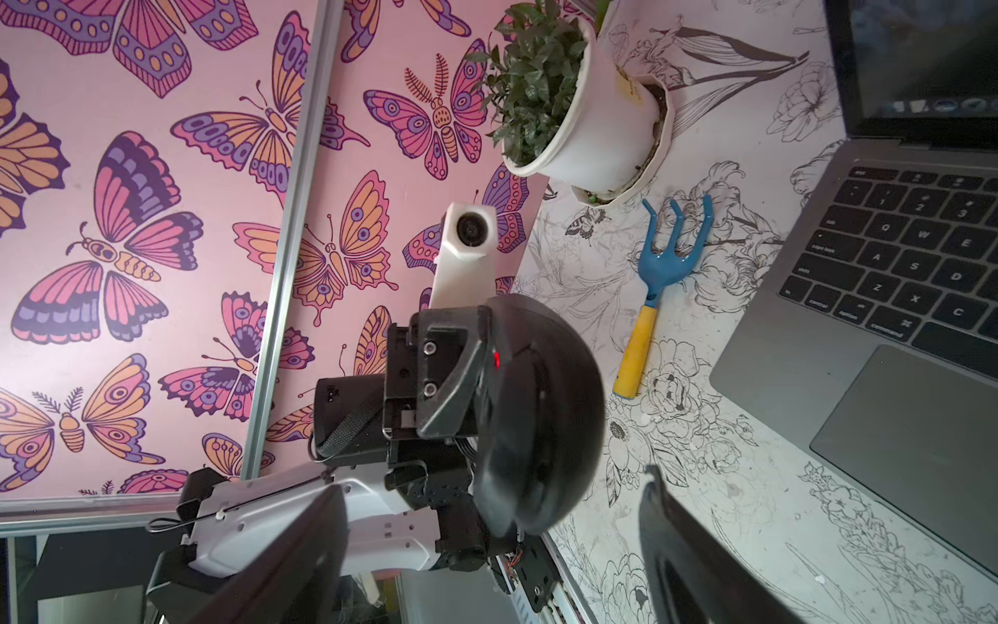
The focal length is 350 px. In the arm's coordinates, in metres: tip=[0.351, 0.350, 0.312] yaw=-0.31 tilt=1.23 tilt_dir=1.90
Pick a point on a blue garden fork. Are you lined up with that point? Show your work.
Blue garden fork: at (663, 269)
Where the gripper would land if lowered vertically: (873, 484)
Gap right in the image ≈ -0.110 m
Gap up in the image ≈ 0.199 m
Image right, in the arm's axes = (cos(yaw), sin(yaw)) = (cos(-0.31), sin(-0.31)) = (0.952, -0.305)
Image up, in the arm's axes = (-sin(yaw), cos(yaw)) = (0.305, 0.952)
Move = gap right * image right + gap up * image up = -0.110 * (0.952, -0.305) + 0.199 * (0.305, 0.952) = (-0.044, 0.223) m
Goal = tip + move = (0.351, 0.350) + (-0.044, 0.223) = (0.307, 0.573) m
Distance to move = sqrt((-0.044)^2 + 0.223^2) = 0.227 m
Lined up (within 0.02 m)? 0.227 >= 0.02, so no
